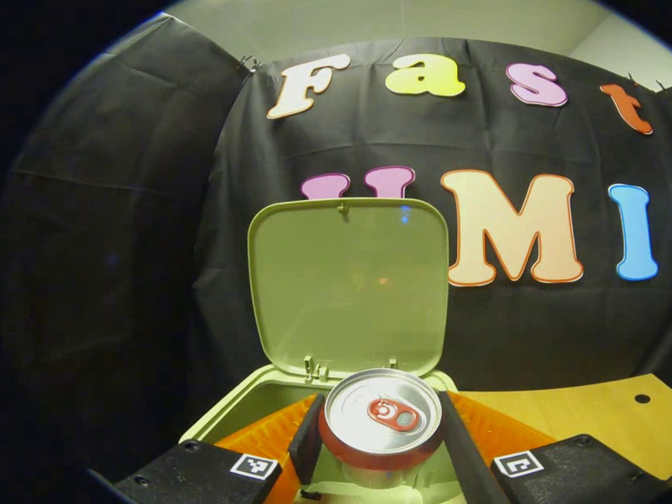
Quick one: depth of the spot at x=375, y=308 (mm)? 247 mm
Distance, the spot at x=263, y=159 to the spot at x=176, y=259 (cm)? 41.5 cm
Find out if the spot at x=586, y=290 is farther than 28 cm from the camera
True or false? True
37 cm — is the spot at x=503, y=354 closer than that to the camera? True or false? False
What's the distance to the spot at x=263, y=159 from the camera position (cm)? 75.5 cm
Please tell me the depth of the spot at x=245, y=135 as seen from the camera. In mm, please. 780 mm
